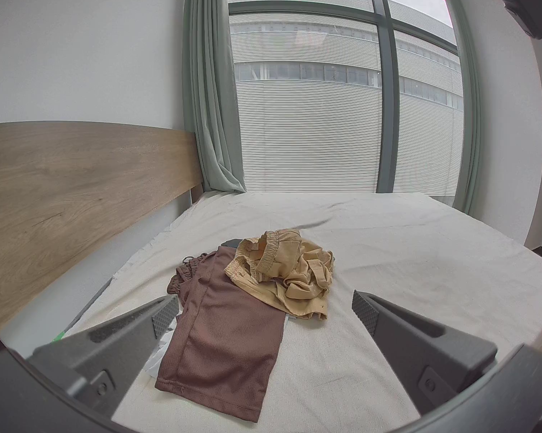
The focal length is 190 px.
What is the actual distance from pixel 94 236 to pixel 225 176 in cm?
100.4

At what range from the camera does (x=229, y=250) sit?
563 millimetres

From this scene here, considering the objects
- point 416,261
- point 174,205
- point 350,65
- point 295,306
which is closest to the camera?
point 295,306

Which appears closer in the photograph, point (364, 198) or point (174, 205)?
point (174, 205)

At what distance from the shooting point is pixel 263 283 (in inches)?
18.06

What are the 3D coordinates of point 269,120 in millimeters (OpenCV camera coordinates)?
(-2, -753, 1350)

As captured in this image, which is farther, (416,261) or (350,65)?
(350,65)

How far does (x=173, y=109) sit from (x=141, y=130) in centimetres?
47.7

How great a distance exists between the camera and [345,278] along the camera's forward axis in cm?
52.8

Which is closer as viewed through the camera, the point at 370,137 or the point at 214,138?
the point at 214,138

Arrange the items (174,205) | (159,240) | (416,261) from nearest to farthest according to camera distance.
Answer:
(416,261), (159,240), (174,205)

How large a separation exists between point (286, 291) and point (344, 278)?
19.5 centimetres

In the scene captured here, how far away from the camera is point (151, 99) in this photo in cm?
75.6

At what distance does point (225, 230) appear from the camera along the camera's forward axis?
80.3cm

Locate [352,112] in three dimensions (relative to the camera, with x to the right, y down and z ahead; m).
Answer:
(0.702, -0.869, 1.367)

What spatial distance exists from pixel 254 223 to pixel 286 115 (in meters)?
0.962

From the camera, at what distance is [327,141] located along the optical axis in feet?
4.717

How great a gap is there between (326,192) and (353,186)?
10.84 inches

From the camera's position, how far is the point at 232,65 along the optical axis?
3.560 ft

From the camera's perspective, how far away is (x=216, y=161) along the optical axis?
1270 millimetres

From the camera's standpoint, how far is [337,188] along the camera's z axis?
157.9 centimetres

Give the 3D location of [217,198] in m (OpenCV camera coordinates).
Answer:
(-0.370, -0.124, 1.250)

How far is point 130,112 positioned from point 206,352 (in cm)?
92.2
